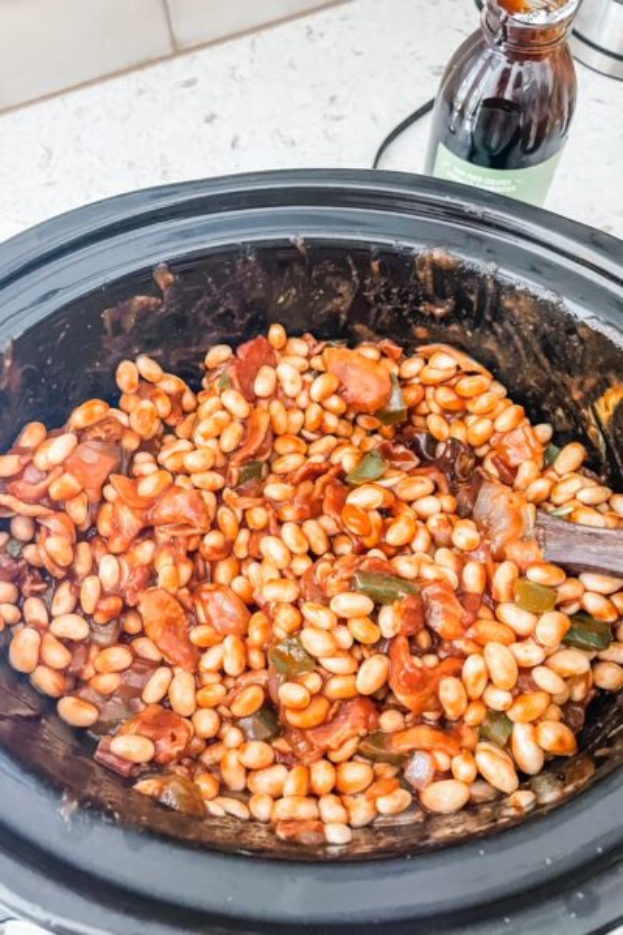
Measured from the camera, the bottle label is 74 cm away.
